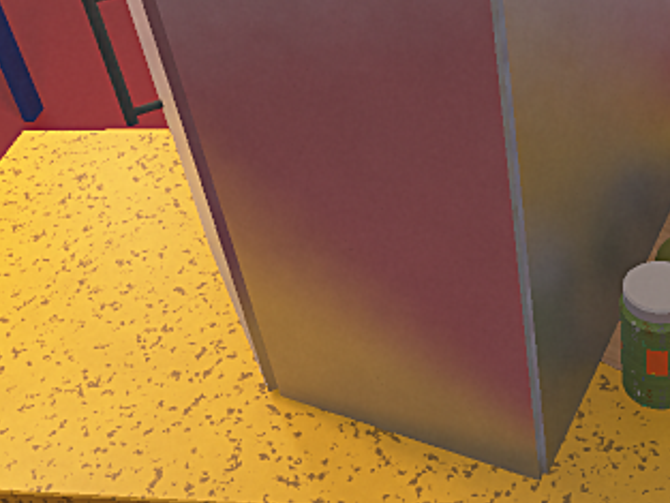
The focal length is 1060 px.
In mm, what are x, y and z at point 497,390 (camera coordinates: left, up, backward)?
(-119, -102, -778)

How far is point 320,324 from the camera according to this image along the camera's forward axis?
840 mm

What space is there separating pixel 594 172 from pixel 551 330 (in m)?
0.122

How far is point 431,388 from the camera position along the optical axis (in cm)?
82.0

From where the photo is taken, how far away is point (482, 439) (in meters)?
0.830

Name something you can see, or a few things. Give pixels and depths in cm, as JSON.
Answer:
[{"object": "jar", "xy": [660, 334], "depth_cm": 78.9}]

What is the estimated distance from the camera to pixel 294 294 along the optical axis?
83.1 cm

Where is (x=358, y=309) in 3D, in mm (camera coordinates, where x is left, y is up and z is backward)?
(-18, -43, -800)

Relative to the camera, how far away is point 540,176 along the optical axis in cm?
66.9

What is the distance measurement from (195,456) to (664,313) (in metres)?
0.404

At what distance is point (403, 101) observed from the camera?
0.634 m

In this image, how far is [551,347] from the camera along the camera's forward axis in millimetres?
768

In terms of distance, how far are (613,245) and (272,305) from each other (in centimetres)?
28.2

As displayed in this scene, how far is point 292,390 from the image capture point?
929 millimetres

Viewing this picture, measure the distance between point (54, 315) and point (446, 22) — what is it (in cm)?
63.3
